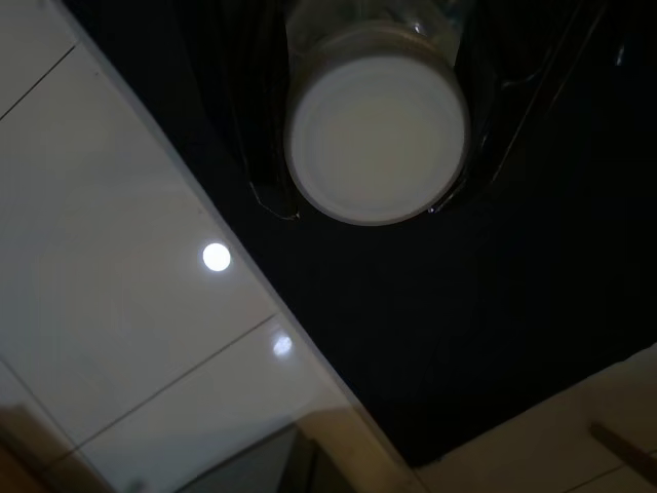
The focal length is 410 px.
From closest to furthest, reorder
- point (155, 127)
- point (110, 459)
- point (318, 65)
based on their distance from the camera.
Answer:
1. point (318, 65)
2. point (155, 127)
3. point (110, 459)

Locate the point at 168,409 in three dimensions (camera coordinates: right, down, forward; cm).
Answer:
(-35.2, 34.1, 88.9)

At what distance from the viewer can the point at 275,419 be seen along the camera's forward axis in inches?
34.33

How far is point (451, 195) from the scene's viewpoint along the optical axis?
0.271 feet

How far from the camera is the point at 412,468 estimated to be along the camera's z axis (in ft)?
2.847

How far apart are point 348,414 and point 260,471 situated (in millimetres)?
207

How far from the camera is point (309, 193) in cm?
7.6

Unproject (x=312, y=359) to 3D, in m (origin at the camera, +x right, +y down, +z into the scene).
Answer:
(-0.034, 0.217, 0.835)

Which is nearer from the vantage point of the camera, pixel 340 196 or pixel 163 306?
pixel 340 196

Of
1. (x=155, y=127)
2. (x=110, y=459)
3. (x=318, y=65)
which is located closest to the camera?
(x=318, y=65)

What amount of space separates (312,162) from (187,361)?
2.872ft

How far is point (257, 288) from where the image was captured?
809 mm

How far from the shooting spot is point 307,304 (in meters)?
0.809

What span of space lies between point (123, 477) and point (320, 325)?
2.010 feet

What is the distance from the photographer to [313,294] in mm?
802

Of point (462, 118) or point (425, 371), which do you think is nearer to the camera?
point (462, 118)

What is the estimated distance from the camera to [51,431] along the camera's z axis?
94.0cm

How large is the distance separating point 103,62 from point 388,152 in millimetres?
847

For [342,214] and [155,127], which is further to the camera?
[155,127]

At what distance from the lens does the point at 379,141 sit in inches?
2.81

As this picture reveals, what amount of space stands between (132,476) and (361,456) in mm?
538

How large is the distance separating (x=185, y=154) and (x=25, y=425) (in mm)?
760

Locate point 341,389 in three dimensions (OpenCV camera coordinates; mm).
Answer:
(25, 281, 844)
